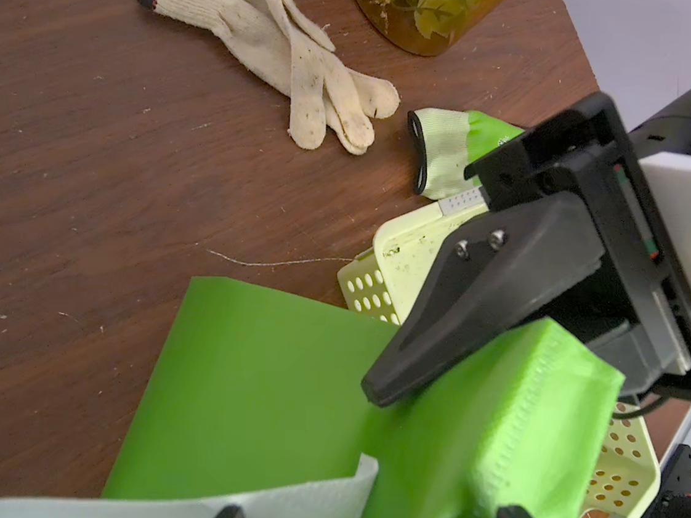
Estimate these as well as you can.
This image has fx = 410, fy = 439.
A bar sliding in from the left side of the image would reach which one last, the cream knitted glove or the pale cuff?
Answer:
the pale cuff
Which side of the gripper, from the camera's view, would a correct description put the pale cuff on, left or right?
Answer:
right
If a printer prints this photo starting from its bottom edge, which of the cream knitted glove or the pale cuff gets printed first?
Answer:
the pale cuff
